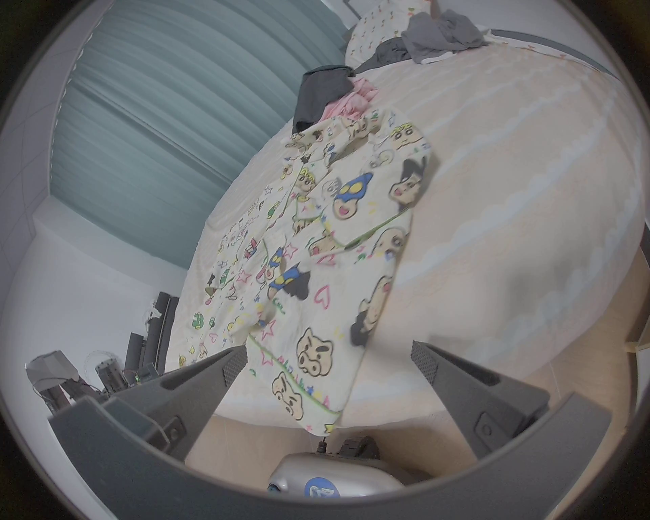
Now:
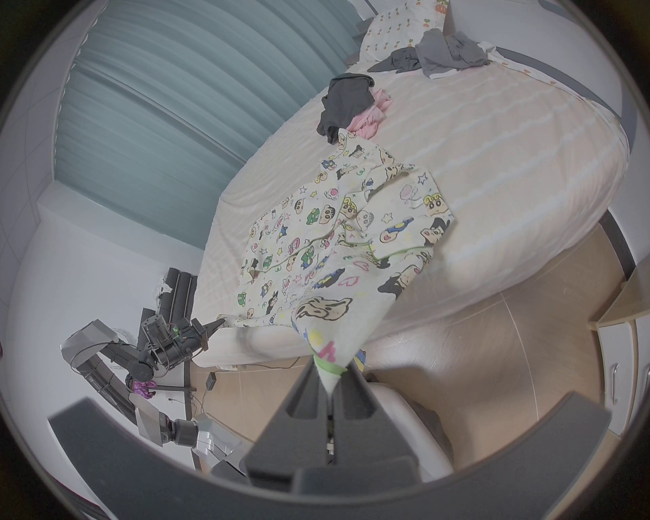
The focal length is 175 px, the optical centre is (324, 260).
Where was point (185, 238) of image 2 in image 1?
[177, 261]
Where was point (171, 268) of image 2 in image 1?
[161, 292]
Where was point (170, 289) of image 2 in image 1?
[159, 315]
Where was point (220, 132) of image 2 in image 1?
[207, 152]
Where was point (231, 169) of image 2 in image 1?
[219, 190]
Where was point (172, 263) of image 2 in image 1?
[163, 287]
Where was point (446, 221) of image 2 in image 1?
moved
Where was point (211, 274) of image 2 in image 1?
[184, 306]
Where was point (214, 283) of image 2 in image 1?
[184, 317]
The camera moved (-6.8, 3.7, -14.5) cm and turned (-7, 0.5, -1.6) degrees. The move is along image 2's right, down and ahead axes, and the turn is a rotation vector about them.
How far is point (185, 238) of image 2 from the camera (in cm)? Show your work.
In image 1: (177, 261)
Lens distortion: too large to triangulate
Estimated depth: about 216.1 cm
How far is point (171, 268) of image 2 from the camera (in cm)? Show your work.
In image 1: (161, 292)
Lens distortion: too large to triangulate
Estimated depth: about 194.1 cm
